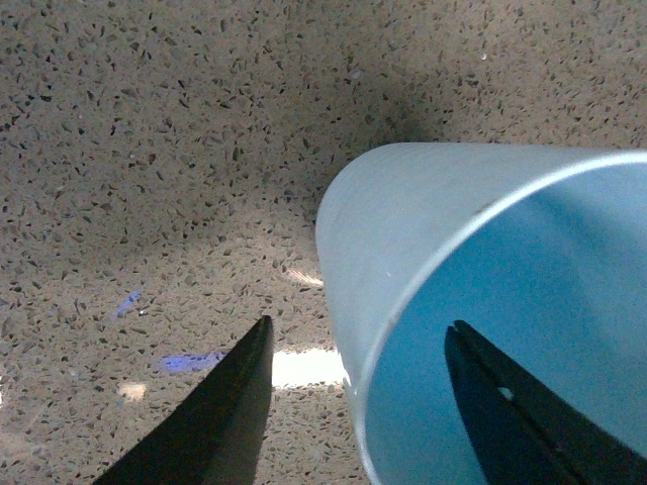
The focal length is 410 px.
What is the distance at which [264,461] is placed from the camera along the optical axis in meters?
0.156

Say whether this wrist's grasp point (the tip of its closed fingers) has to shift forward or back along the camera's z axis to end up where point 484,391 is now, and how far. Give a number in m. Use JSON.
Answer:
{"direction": "back", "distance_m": 0.020}

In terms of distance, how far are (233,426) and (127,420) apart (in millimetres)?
90

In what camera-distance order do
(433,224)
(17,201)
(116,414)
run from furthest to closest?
(116,414) → (17,201) → (433,224)

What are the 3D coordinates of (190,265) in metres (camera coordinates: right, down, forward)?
(-0.044, 0.006, 0.133)

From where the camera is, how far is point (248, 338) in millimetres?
89

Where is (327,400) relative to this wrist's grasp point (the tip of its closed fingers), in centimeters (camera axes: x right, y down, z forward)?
(-0.7, 3.8, 5.5)

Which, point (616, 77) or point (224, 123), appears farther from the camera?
point (616, 77)

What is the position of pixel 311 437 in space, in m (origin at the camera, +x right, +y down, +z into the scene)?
(-0.004, 0.074, 0.158)

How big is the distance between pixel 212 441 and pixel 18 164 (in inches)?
4.12

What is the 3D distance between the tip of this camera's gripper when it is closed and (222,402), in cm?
4.2

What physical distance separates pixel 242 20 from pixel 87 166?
6.5 centimetres

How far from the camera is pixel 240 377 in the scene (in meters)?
0.076

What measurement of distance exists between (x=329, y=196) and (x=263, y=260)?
0.103 ft

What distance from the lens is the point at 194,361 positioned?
14.1 centimetres

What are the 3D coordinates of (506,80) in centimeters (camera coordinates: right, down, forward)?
(6.7, -6.2, 14.7)

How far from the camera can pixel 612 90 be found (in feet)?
0.519

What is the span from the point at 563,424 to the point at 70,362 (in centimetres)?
13.9

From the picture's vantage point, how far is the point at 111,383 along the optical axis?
0.135m

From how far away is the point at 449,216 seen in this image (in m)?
0.066

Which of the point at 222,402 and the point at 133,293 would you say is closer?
the point at 222,402

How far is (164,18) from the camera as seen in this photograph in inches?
4.66

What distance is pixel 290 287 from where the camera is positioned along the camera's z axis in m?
0.143

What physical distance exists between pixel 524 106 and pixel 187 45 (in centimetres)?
12.0

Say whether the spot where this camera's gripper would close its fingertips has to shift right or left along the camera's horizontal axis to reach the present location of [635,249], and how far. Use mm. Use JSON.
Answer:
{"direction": "right", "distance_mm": 70}

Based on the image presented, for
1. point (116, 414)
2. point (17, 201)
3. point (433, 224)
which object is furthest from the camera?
point (116, 414)
